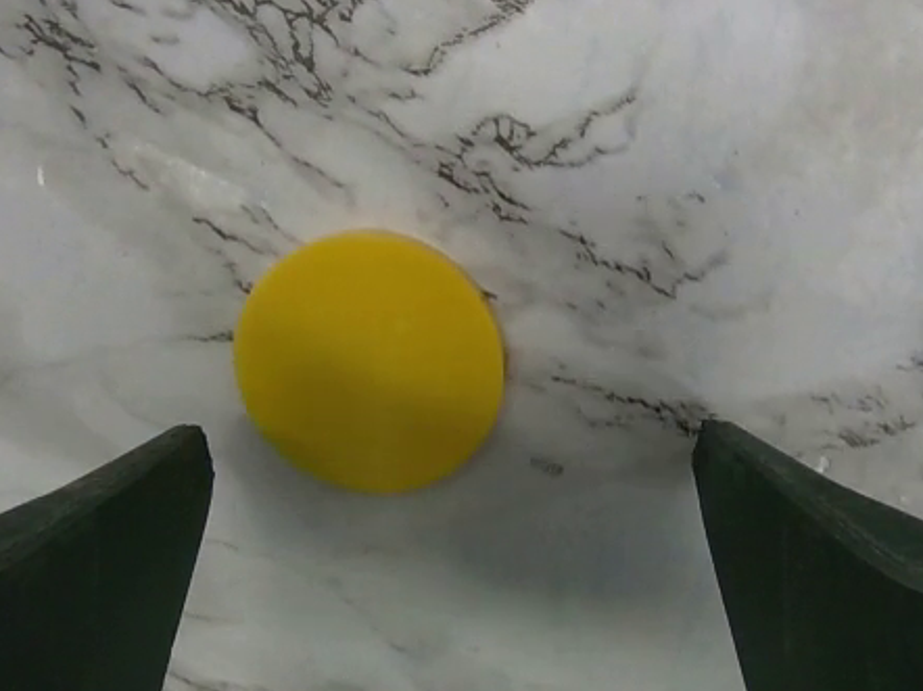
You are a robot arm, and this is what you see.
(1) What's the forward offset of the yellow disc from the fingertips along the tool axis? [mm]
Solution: Approx. 16 mm.
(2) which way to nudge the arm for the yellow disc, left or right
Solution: Left.
